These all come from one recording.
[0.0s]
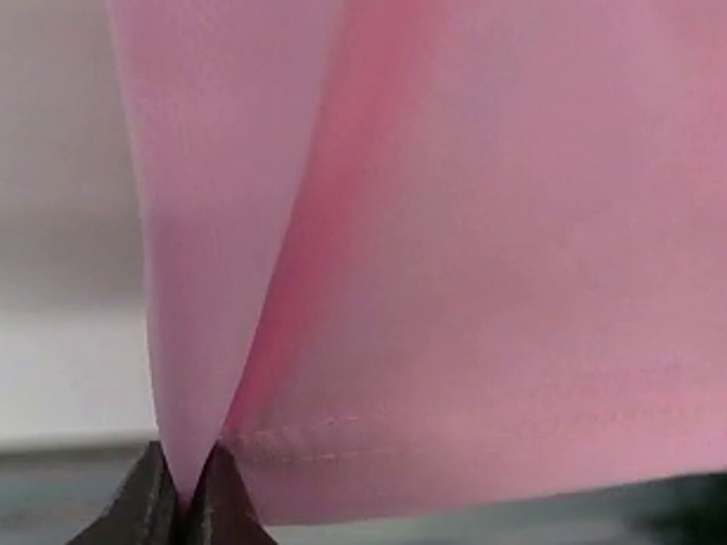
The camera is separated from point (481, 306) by 18.2 centimeters.
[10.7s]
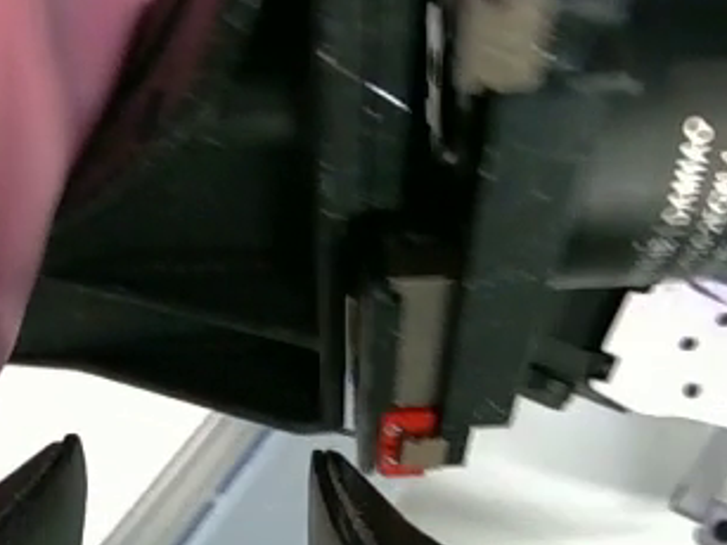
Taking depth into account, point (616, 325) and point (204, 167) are 36.6 centimeters apart.
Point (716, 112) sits 11.5 centimeters from the camera.
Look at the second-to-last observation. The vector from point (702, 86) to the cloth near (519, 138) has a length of 4.1 centimeters.
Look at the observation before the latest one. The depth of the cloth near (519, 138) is 18.6 centimeters.
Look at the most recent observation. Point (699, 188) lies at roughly 12.0 centimeters from the camera.
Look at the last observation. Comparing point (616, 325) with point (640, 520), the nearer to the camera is point (616, 325).
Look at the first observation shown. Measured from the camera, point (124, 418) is 20.8 centimeters away.
